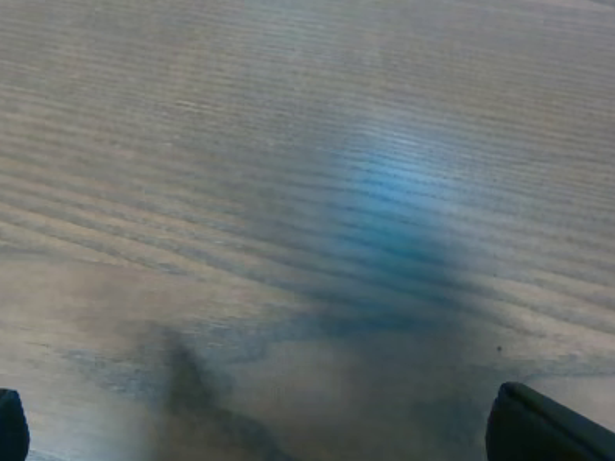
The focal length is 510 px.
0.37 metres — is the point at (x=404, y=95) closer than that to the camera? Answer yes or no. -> yes
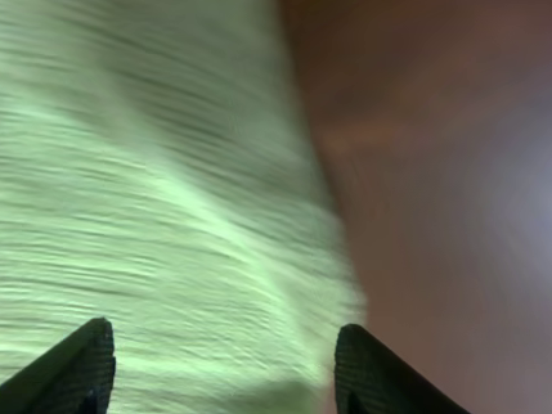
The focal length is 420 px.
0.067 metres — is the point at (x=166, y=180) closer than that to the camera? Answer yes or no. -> no
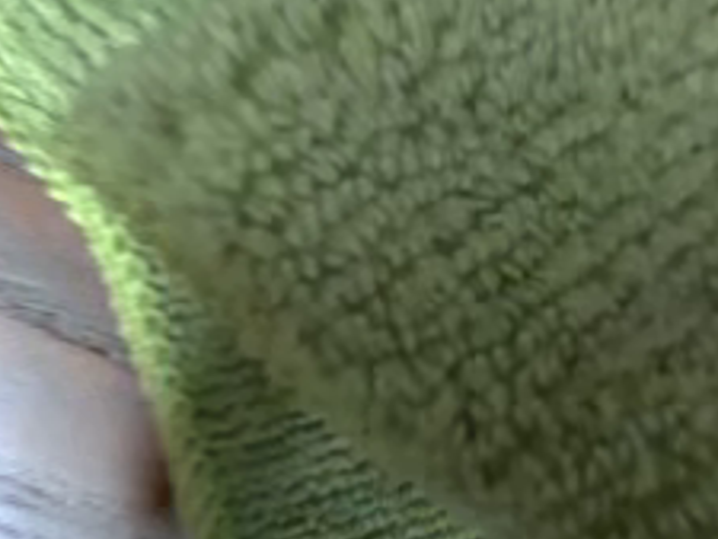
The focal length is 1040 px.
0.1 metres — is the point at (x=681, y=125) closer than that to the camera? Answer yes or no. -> yes
